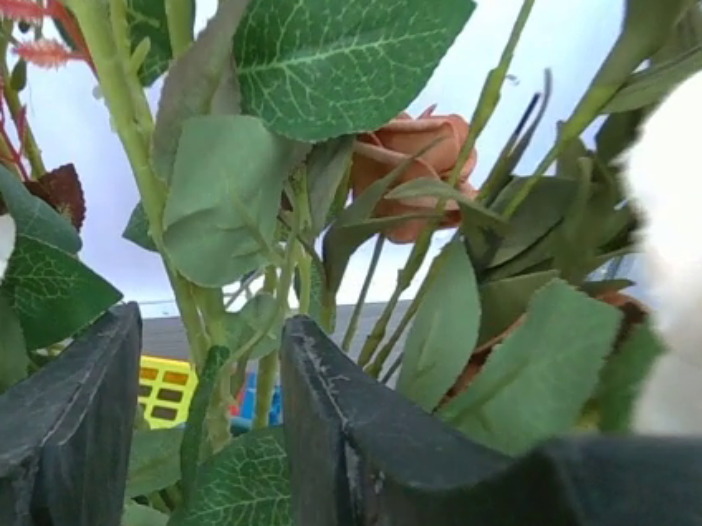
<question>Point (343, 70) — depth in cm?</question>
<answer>11.8</answer>
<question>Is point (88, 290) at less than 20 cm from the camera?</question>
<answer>Yes.</answer>
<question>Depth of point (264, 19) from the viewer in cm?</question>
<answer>11.7</answer>
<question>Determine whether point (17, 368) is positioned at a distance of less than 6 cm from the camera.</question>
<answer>No.</answer>
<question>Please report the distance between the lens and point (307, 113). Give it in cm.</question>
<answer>12.1</answer>
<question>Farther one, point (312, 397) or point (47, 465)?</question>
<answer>point (312, 397)</answer>
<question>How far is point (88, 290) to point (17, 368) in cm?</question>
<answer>1.9</answer>
